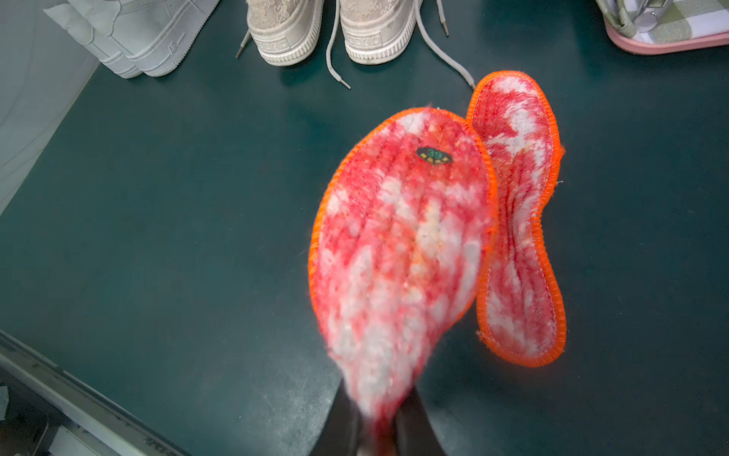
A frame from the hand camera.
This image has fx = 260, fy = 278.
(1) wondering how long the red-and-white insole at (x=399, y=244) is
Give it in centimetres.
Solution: 11.1 centimetres
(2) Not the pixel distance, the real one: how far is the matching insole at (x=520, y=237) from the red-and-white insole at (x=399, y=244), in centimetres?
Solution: 15.8 centimetres
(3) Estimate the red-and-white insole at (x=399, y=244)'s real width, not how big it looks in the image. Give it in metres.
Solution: 0.056 metres
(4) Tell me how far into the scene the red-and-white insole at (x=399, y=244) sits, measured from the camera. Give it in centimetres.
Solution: 7.6 centimetres
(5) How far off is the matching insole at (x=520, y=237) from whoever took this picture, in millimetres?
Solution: 194 millimetres
